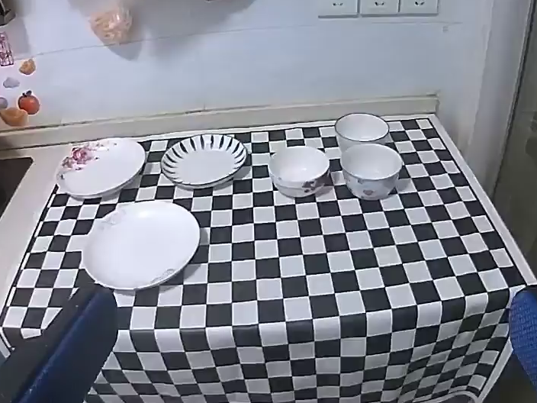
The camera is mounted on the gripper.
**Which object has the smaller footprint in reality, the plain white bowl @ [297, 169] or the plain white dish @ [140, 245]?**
the plain white bowl

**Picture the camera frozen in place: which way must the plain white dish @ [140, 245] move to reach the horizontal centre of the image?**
right

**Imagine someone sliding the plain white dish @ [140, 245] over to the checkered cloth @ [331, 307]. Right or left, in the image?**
right

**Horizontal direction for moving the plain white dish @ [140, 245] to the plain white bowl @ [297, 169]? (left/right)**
right

